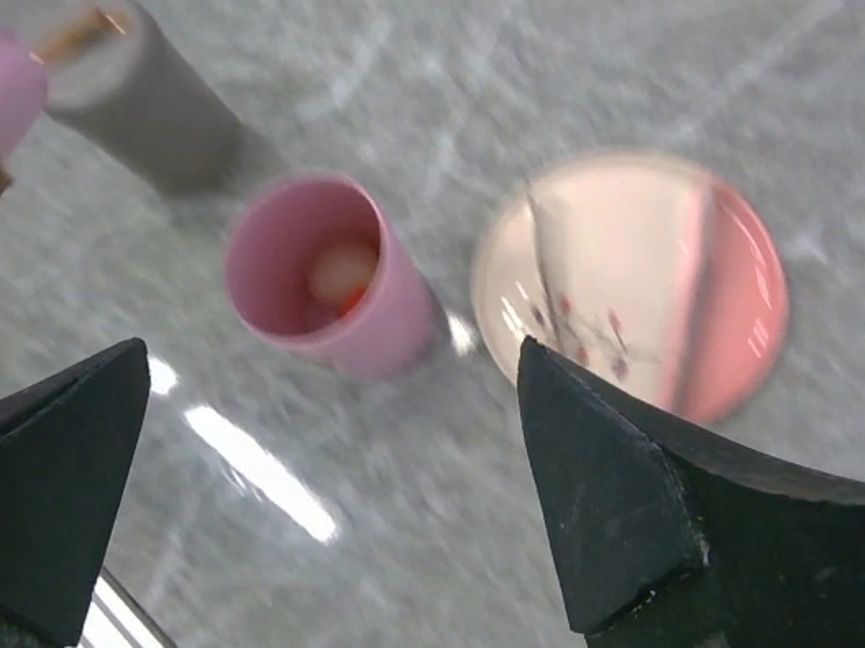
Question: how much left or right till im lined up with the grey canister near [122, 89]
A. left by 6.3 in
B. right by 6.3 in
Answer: A

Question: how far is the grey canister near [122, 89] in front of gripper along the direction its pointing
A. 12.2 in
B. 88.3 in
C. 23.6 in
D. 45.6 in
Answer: A

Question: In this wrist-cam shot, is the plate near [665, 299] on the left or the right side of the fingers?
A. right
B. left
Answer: A

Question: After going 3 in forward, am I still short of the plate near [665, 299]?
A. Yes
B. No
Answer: A

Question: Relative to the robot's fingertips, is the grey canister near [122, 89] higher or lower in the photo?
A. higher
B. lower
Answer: A

